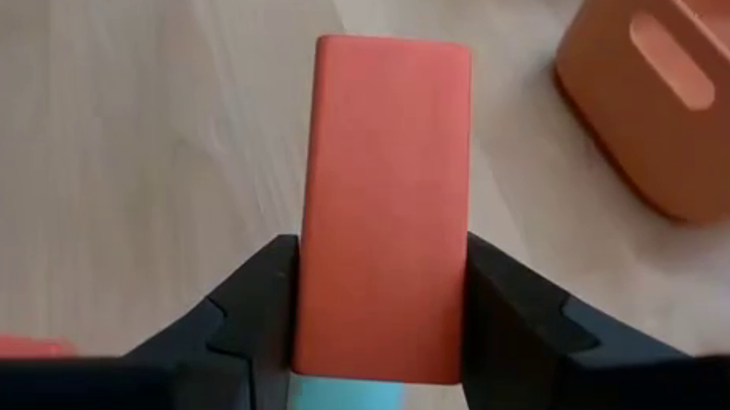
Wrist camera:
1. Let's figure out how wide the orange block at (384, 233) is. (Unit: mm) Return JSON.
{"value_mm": 28}
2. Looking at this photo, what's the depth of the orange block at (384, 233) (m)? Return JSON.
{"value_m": 0.089}
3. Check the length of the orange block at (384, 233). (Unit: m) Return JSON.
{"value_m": 0.060}
